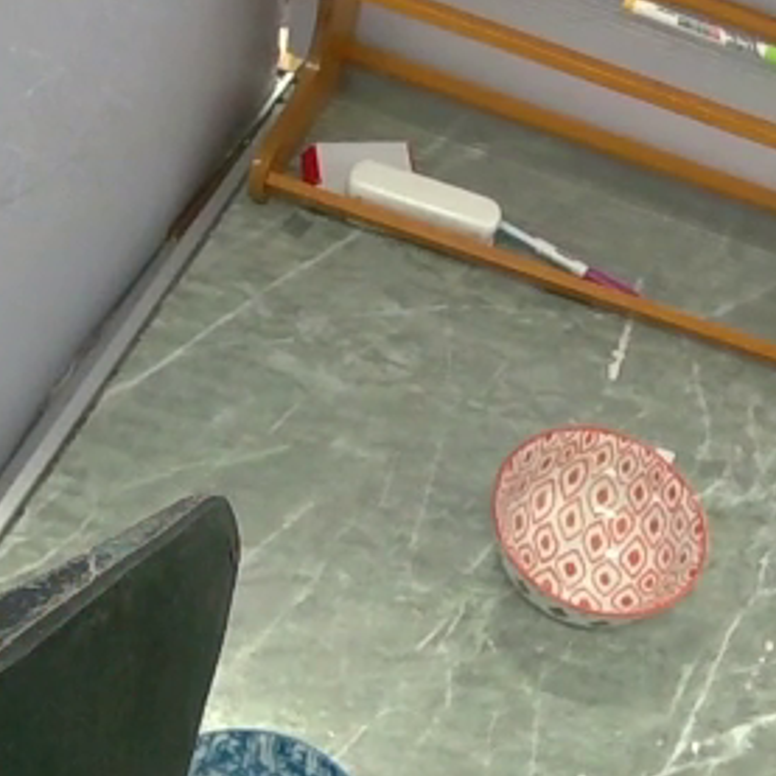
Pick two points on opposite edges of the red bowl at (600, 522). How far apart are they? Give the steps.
Real size ≈ 11.1 cm
Edge pixels: (501, 541), (699, 505)
Size in pixels = √((699 - 501)² + (541 - 505)²) = 201 px
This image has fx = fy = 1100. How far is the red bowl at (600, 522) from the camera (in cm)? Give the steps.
Depth = focal length · real size / size in pixels = 1100 · 11.1 / 201 = 60.7 cm
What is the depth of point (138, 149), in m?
0.621
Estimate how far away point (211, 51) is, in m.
0.684
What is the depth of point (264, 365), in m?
0.654
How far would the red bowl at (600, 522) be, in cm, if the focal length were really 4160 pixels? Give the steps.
Depth = focal length · real size / size in pixels = 4160 · 11.1 / 201 = 229.7 cm
